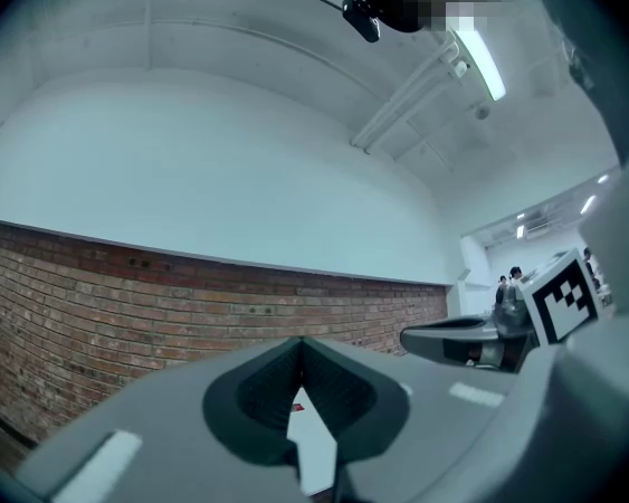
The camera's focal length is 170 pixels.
(1) What distance is the spot at (296, 129) from the camera at? Report lengths in inches.
Solution: about 47.7 in
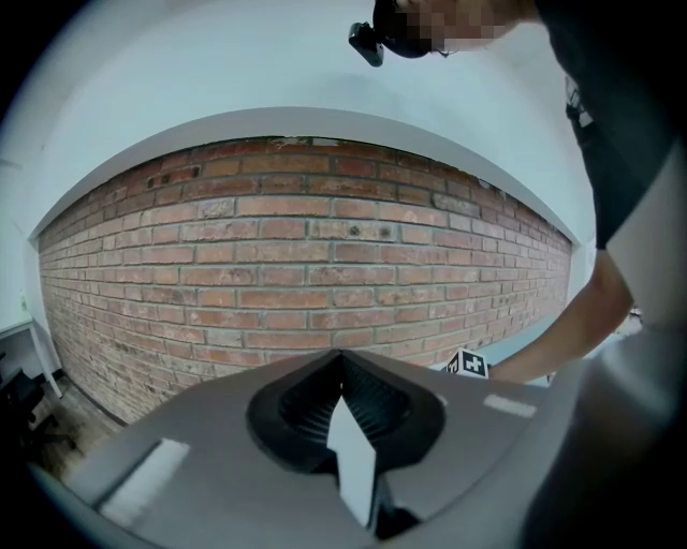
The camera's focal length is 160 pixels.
(2) What distance is the spot at (321, 212) from the camera at? Report lengths in inches.
Solution: about 15.2 in
